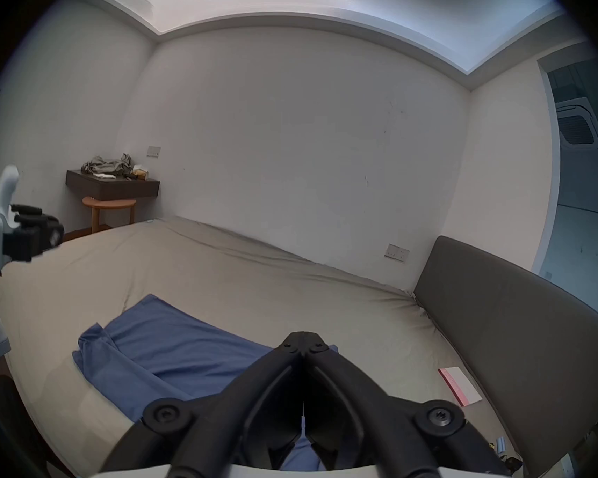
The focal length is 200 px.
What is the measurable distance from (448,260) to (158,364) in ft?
4.720

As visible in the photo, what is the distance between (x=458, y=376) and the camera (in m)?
0.489

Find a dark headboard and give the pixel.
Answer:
(515, 327)

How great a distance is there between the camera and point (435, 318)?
36.62 inches

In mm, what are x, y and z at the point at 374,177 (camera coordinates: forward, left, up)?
(1234, -506, 417)

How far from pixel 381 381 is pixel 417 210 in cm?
116.3

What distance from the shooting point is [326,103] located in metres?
1.171

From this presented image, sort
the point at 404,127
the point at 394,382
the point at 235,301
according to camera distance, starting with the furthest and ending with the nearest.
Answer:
the point at 404,127 > the point at 235,301 > the point at 394,382

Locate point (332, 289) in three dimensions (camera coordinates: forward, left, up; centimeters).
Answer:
(103.0, -18.2, -27.4)

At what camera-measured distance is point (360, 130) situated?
3.881ft

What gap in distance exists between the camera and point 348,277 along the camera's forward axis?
127.1 centimetres

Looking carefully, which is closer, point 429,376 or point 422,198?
point 429,376

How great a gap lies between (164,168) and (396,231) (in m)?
1.920

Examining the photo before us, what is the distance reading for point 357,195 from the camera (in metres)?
1.271

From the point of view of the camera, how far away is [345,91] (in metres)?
1.135

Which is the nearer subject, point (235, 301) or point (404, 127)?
point (235, 301)

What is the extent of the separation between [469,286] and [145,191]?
2291 millimetres

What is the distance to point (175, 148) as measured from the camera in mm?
1350
